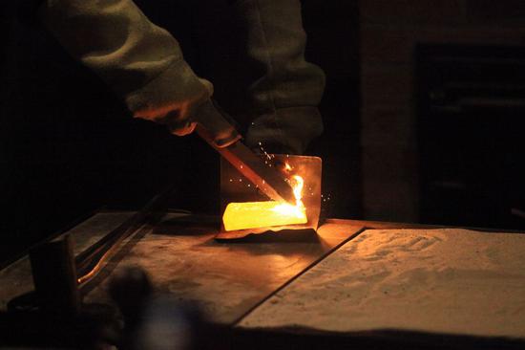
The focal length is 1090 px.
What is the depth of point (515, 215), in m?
2.574
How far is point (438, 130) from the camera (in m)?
2.585
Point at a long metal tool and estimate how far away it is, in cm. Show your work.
Location: (242, 156)
Edge pixels: (199, 115), (293, 203)
Span in the image = √((293 − 199)² + (203 − 115)²) = 129 px
Real span ≈ 25.3 cm
Depth = focal length × real span / span in the image = 1090 × 25.3 / 129 = 213.8 cm
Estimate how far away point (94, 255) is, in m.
2.009
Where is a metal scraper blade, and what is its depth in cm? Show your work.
Location: (253, 194)
Edge pixels: (220, 198), (320, 185)
Span in the image = √((320 − 220)² + (198 − 185)²) = 101 px
Real span ≈ 20.3 cm
Depth = focal length × real span / span in the image = 1090 × 20.3 / 101 = 219.1 cm
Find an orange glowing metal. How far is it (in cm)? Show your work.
Location: (267, 210)
Edge pixels: (223, 223), (302, 201)
Span in the image = √((302 − 223)² + (223 − 201)²) = 82 px
Real span ≈ 16.3 cm
Depth = focal length × real span / span in the image = 1090 × 16.3 / 82 = 216.7 cm
